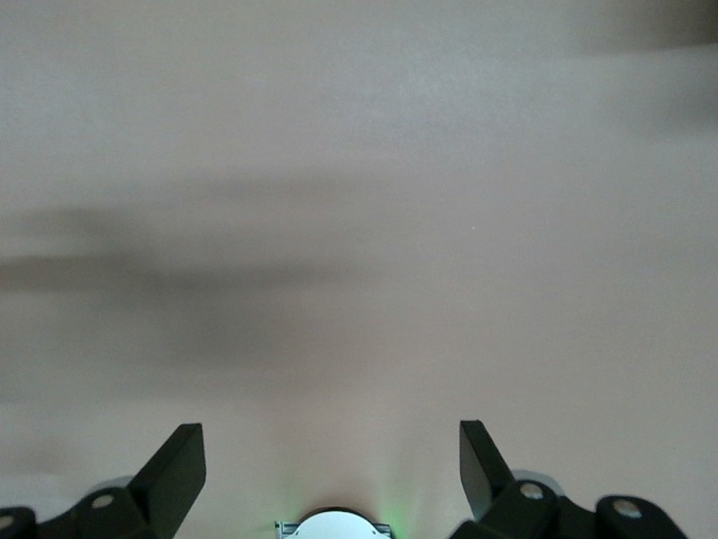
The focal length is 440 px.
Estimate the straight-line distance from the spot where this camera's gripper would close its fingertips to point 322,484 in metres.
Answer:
0.594

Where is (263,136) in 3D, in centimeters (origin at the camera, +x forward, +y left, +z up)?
(51.8, 11.8, 16.1)

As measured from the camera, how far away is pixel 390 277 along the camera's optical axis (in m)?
0.574

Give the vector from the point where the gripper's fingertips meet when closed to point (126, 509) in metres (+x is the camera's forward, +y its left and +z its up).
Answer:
(-0.063, 0.044, 0.004)

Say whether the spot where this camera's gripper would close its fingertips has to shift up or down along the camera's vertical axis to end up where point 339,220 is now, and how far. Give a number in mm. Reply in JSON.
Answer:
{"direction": "up", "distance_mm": 124}

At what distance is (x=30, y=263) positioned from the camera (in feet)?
1.865

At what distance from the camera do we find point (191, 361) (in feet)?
2.019

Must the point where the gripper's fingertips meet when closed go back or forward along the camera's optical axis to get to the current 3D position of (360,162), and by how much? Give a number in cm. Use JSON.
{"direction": "forward", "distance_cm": 36.3}

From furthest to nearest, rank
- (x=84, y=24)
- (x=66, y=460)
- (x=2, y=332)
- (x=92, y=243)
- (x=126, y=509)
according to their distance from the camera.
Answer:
(x=66, y=460), (x=2, y=332), (x=92, y=243), (x=84, y=24), (x=126, y=509)

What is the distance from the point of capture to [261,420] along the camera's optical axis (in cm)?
64.7

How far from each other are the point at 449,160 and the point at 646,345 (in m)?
0.388

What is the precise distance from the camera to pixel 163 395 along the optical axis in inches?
24.97

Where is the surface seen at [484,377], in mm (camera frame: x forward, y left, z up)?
(622, -176, -153)

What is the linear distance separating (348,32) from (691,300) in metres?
0.564

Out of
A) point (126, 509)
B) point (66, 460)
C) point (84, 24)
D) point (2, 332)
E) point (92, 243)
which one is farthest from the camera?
point (66, 460)

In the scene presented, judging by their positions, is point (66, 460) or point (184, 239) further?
point (66, 460)

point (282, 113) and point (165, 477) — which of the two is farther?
point (282, 113)

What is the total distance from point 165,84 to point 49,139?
161 millimetres

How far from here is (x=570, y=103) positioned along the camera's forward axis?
505 mm

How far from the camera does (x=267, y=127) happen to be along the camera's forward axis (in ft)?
1.688

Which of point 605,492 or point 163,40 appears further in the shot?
point 605,492

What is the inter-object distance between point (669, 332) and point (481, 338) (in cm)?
26.2

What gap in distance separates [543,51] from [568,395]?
0.465m

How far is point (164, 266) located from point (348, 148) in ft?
0.938

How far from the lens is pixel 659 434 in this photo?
653 millimetres

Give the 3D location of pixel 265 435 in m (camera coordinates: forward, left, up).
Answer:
(0.656, 0.146, -0.248)

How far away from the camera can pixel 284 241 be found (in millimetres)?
559
